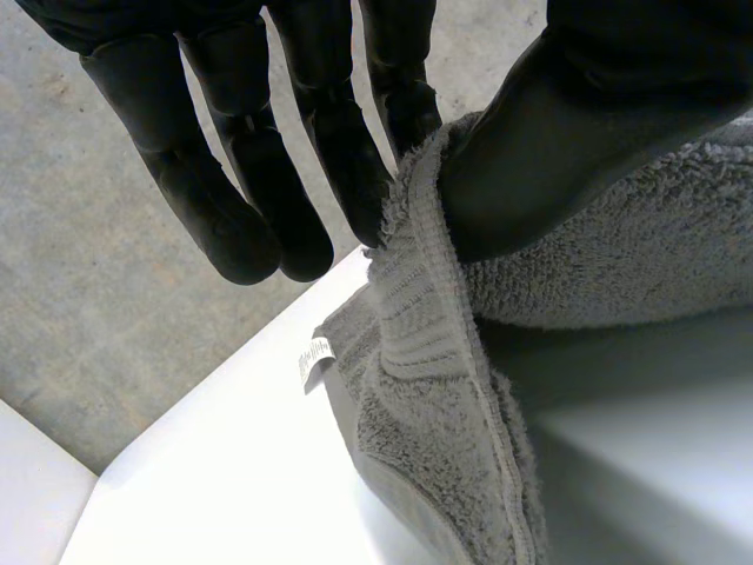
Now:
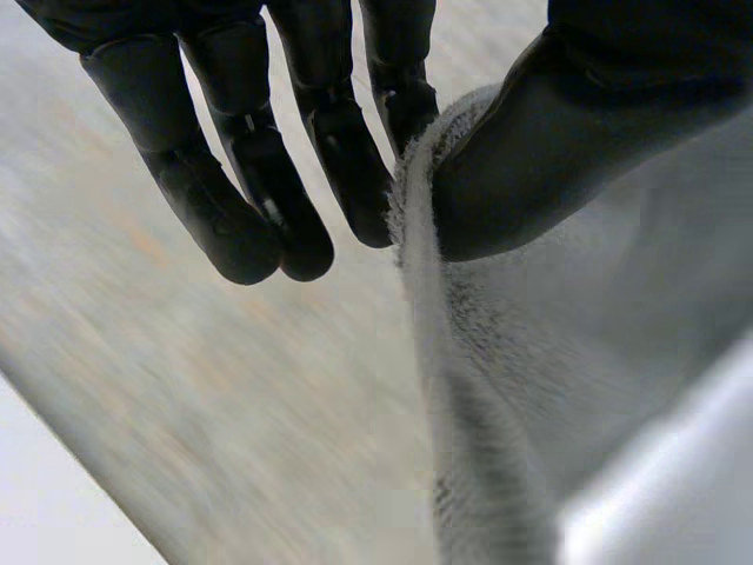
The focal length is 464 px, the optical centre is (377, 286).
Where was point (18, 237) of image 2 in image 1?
out of view
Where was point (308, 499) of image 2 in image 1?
[68, 287]
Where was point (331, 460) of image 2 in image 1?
[92, 256]
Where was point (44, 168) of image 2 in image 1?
out of view
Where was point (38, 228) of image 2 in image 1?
out of view
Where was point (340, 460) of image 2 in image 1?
[101, 257]
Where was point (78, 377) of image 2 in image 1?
out of view
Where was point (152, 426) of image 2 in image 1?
out of view
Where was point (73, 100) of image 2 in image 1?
out of view
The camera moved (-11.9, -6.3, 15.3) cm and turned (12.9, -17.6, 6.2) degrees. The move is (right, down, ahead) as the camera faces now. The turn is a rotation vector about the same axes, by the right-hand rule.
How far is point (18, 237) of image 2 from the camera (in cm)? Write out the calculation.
Same point in image 1: out of view, so can't triangulate
Depth by eye ≈ 54.9 cm
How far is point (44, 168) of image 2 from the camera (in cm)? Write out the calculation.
Same point in image 1: out of view, so can't triangulate
Depth by eye ≈ 55.8 cm
